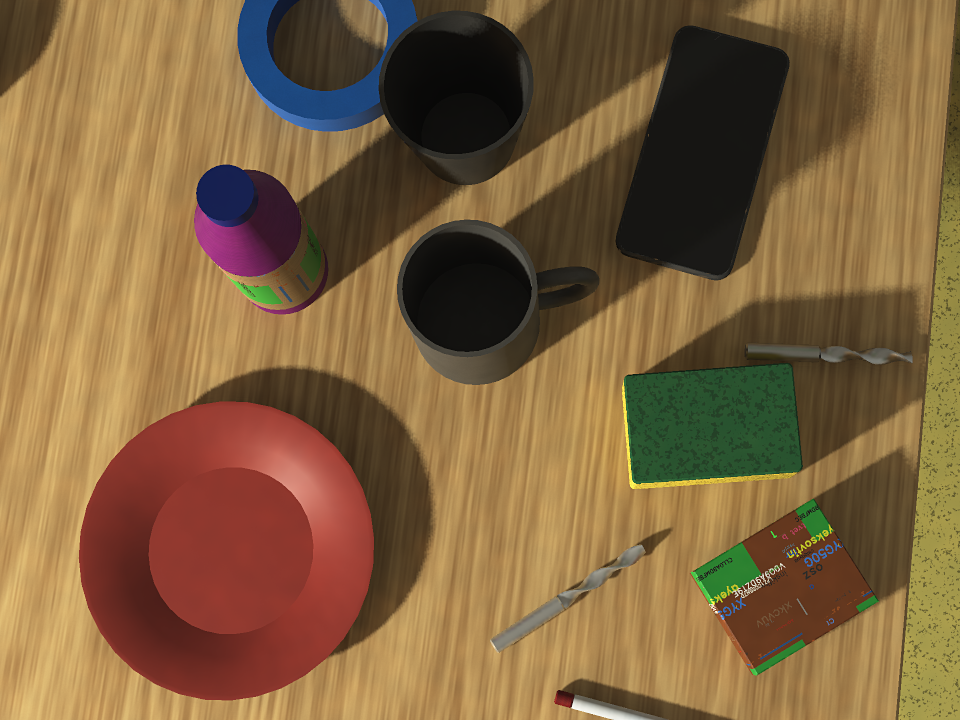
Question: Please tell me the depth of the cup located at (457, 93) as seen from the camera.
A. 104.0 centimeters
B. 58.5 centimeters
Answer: A. 104.0 centimeters

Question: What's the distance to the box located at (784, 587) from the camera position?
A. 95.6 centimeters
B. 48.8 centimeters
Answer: A. 95.6 centimeters

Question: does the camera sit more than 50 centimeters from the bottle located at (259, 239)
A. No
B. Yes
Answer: B. Yes

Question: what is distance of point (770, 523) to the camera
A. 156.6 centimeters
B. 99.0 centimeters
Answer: B. 99.0 centimeters

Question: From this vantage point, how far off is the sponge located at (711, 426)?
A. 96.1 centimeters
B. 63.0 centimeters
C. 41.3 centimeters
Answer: A. 96.1 centimeters

